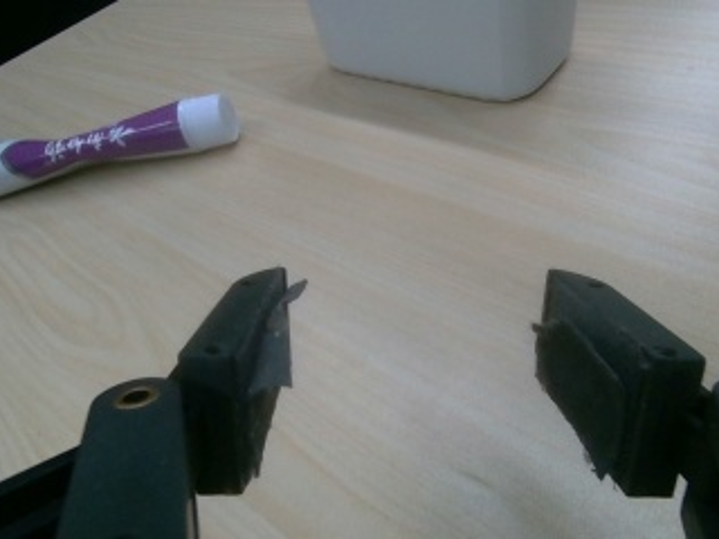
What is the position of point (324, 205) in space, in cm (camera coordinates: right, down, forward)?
(-1.6, -3.0, 22.9)

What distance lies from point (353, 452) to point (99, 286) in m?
0.150

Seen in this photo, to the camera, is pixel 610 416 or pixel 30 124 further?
pixel 30 124

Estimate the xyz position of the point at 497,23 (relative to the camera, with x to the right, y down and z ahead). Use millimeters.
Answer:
(62, -110, 215)

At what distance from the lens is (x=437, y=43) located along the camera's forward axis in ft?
0.797

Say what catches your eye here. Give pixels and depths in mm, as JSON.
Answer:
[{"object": "tube", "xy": [86, 144], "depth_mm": 270}]

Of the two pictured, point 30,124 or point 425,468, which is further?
point 30,124

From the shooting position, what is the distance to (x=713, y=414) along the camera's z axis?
0.208 ft

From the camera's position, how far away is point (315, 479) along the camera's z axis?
0.149 metres

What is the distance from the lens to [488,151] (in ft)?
0.745

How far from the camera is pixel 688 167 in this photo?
7.61 inches

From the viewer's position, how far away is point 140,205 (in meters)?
0.264

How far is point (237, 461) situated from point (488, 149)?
0.195 m

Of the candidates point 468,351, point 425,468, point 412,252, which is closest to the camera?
point 425,468

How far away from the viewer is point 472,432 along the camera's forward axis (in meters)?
0.147

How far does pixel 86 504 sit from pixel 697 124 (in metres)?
0.251

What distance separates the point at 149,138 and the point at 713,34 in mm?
302

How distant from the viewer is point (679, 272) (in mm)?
164
